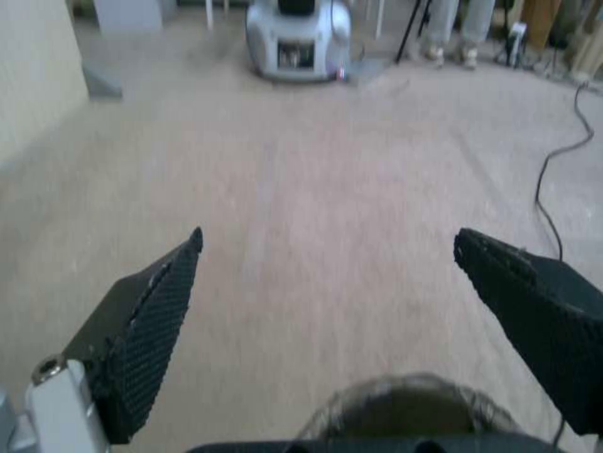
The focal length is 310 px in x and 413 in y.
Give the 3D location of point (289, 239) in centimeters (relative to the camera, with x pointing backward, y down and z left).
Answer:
(-81.5, 1.9, 2.7)

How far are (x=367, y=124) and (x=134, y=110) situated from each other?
36.77 inches

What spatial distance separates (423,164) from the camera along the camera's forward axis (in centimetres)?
106.3

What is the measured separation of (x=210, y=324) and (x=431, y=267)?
1.763 ft

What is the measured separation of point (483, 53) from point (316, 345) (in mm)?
1891

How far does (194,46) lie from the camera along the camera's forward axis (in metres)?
1.734

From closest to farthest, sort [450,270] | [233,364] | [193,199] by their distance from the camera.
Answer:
[233,364], [450,270], [193,199]

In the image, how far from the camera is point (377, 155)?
1.087m

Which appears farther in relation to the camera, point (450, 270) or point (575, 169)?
point (575, 169)

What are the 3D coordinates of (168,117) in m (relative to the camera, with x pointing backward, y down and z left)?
(-1.208, -0.332, 0.521)

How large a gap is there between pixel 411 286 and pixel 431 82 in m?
1.102

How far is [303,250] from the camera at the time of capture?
79.0 centimetres

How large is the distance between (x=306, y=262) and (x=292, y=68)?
2.863 ft

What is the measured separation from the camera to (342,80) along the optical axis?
4.924 ft

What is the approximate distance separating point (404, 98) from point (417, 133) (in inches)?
9.95

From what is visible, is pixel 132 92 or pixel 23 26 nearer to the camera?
pixel 23 26

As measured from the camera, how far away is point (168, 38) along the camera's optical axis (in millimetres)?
1819

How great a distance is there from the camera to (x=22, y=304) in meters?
0.659

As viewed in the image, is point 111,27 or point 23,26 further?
point 111,27

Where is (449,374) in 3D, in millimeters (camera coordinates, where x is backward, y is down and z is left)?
(-596, 210, -290)

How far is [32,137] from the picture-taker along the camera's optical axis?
99.7 cm

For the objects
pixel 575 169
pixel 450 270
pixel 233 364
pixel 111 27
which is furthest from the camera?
pixel 111 27

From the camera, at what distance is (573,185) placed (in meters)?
1.015
